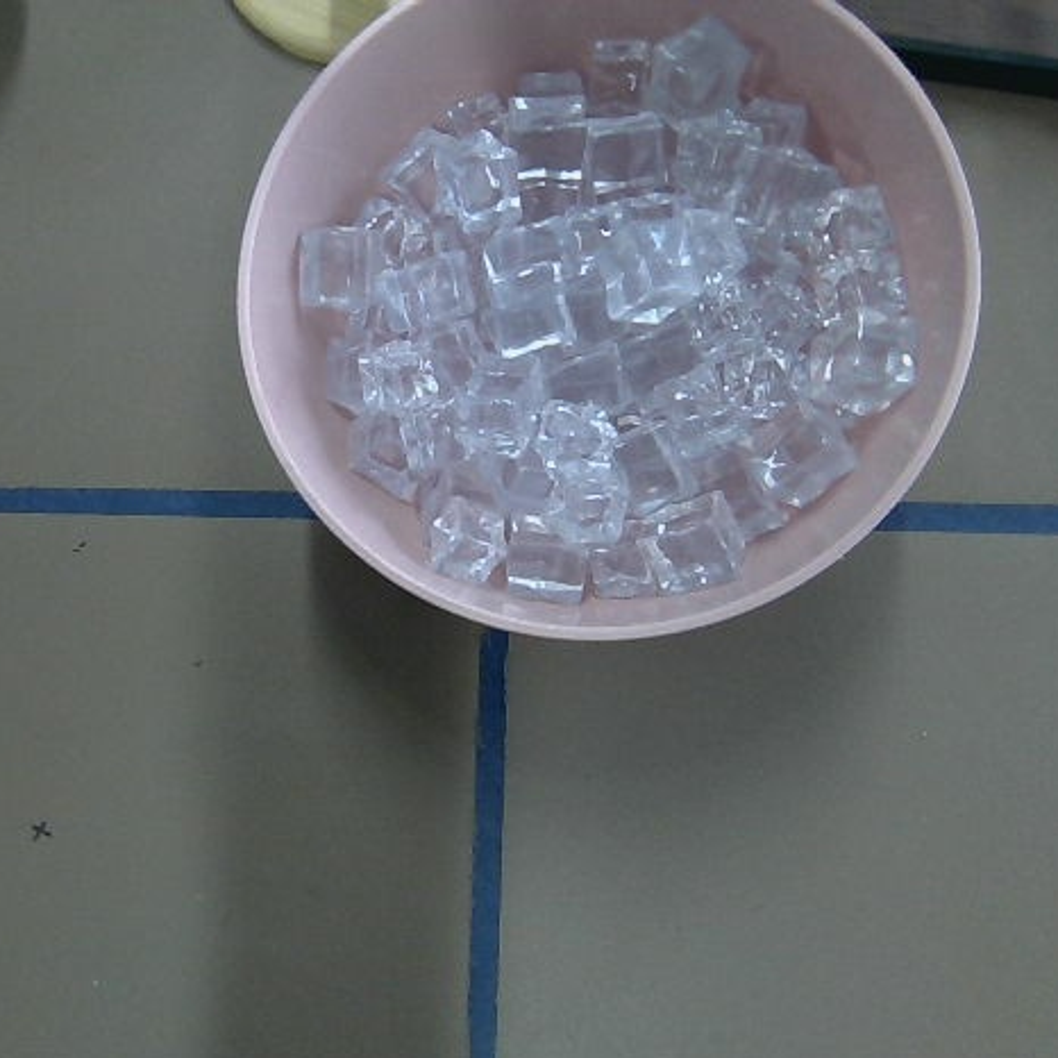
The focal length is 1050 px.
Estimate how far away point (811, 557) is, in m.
0.277
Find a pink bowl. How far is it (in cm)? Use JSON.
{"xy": [432, 55], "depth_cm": 32.6}
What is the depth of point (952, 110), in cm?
38.0
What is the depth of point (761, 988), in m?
0.355
